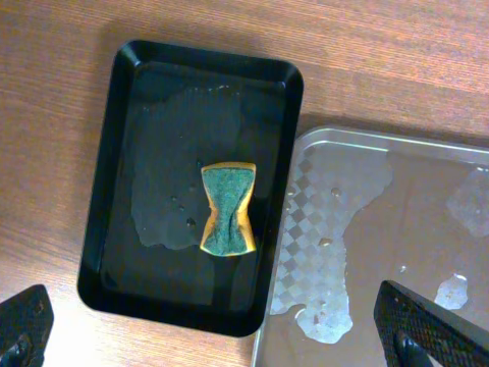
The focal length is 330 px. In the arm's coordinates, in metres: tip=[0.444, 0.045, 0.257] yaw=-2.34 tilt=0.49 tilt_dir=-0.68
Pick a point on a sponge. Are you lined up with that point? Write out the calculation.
Sponge: at (227, 208)
Where the gripper would land: (226, 225)
Offset right in the image ≈ 0.002 m
Offset up in the image ≈ 0.017 m
Image right, in the arm's axes = (cos(yaw), sin(yaw)) = (cos(-2.34), sin(-2.34)) = (-0.696, -0.718)
Image up, in the arm's axes = (-sin(yaw), cos(yaw)) = (0.718, -0.696)
Move = offset right × image right + offset up × image up = 0.002 × (-0.696, -0.718) + 0.017 × (0.718, -0.696) = (0.011, -0.013) m
Goal = tip + move = (0.444, 0.045) + (0.011, -0.013) = (0.455, 0.032) m
Length of the move = √(0.011² + (-0.013)²) = 0.017 m
Lined up (within 0.02 m)? 0.017 < 0.02, so yes
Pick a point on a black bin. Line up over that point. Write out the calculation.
Black bin: at (108, 205)
Where the gripper would land: (226, 225)
Offset right in the image ≈ -0.128 m
Offset up in the image ≈ 0.018 m
Image right, in the arm's axes = (cos(yaw), sin(yaw)) = (cos(-2.34), sin(-2.34)) = (-0.696, -0.718)
Image up, in the arm's axes = (-sin(yaw), cos(yaw)) = (0.718, -0.696)
Move = offset right × image right + offset up × image up = -0.128 × (-0.696, -0.718) + 0.018 × (0.718, -0.696) = (0.102, 0.079) m
Goal = tip + move = (0.444, 0.045) + (0.102, 0.079) = (0.546, 0.124) m
Length of the move = √(0.102² + 0.079²) = 0.129 m
Lined up already (within 0.02 m)? 0.129 ≥ 0.02, so no
